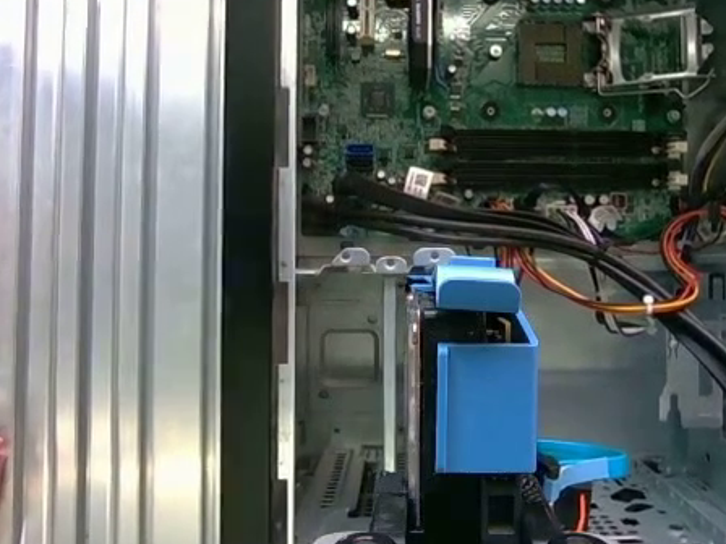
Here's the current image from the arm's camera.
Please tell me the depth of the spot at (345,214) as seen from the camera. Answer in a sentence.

In this image, the depth of the spot at (345,214) is roughly 35.1 centimeters.

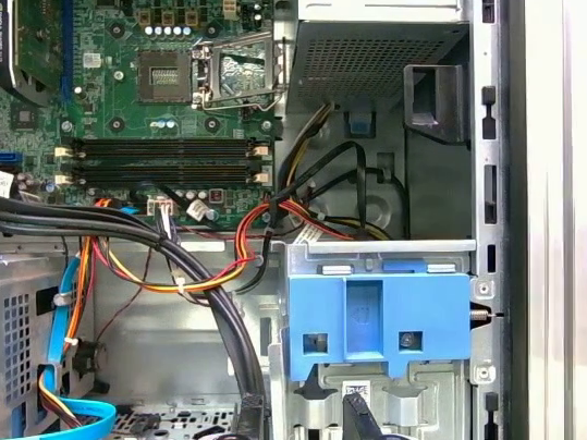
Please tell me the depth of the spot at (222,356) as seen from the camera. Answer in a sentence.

In this image, the depth of the spot at (222,356) is roughly 35.3 centimeters.

